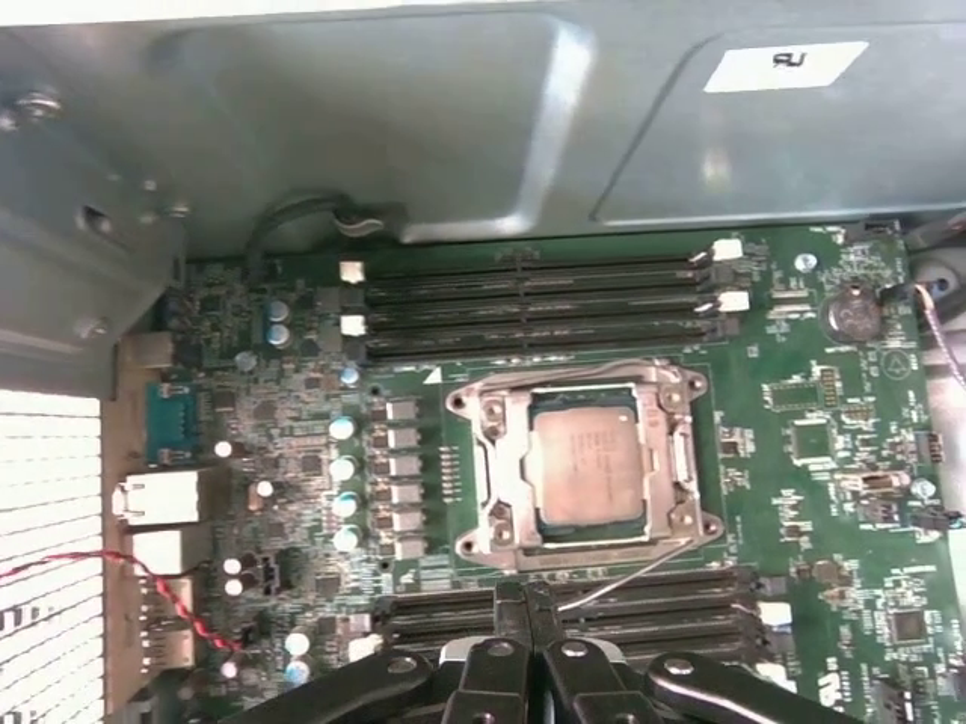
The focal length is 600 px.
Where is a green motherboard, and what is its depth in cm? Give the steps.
Pixel: (809, 444)
Edge pixels: (233, 501), (934, 471)
Apparent size = sqrt((934 - 233)**2 + (501 - 471)**2) = 702 px
Physical size ~ 27.6 cm
Depth = focal length * physical size / apparent size = 600 * 27.6 / 702 = 23.6 cm
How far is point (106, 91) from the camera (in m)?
0.128
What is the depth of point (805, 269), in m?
0.243
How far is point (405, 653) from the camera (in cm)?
10.3
